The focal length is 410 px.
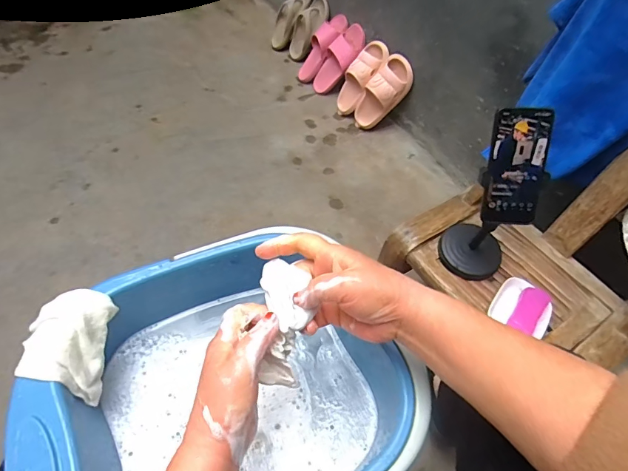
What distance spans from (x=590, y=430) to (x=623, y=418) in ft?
0.071

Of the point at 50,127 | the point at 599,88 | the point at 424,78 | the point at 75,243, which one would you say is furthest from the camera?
the point at 50,127

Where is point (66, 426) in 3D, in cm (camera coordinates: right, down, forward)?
(-22.5, 17.3, 37.6)

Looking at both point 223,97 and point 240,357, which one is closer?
point 240,357

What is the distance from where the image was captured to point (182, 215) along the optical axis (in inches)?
44.04

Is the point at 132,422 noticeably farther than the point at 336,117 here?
No

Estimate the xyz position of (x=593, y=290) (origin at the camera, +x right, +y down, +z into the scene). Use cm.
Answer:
(50.1, 9.8, 74.6)

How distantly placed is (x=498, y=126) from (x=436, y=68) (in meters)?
0.628

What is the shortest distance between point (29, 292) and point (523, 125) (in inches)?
41.36

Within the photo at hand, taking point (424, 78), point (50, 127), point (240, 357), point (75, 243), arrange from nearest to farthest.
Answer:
point (240, 357) < point (75, 243) < point (424, 78) < point (50, 127)

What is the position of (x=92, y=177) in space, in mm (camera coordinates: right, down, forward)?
(-633, -167, 1185)

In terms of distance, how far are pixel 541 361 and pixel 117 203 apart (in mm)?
1123

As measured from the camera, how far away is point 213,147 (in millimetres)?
1283

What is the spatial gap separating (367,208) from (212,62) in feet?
2.783

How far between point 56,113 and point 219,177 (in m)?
0.651

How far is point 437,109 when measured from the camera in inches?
47.02

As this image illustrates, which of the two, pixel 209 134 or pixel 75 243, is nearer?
pixel 75 243

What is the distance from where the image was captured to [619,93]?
2.090 feet

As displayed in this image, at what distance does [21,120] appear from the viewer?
1.339m

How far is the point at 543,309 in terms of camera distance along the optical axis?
26.96 inches

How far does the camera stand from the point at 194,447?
308 millimetres

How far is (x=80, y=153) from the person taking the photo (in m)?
1.224

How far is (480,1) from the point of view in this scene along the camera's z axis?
0.903 metres
